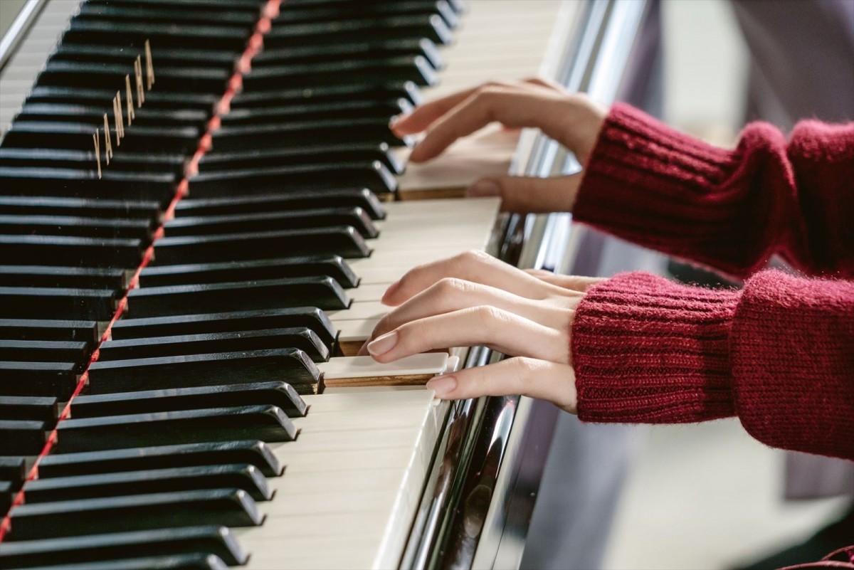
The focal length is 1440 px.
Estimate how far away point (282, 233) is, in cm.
67.6
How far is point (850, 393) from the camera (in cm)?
60.7
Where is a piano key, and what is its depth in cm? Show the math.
Pixel: (132, 514)
Edges: (12, 522), (255, 507)
Size in the image = √((255 − 12)² + (522 − 507)²) = 243 px
Real size ≈ 9.2 cm
Distance = focal length × real size ÷ size in the image = 1440 × 9.2 ÷ 243 = 54.5 cm
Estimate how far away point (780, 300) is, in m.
0.615
